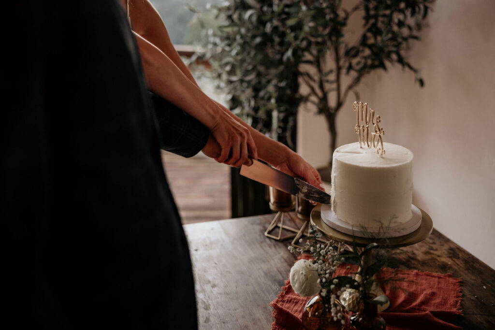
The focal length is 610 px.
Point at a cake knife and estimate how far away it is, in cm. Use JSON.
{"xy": [284, 182], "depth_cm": 145.1}
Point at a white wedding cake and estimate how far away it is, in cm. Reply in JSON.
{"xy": [371, 186], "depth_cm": 132.3}
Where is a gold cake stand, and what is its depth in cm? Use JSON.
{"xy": [367, 241], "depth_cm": 130.4}
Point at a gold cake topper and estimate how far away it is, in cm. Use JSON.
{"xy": [366, 127], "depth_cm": 140.8}
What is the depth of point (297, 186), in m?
1.46
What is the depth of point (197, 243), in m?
1.84
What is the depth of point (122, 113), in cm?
87.6
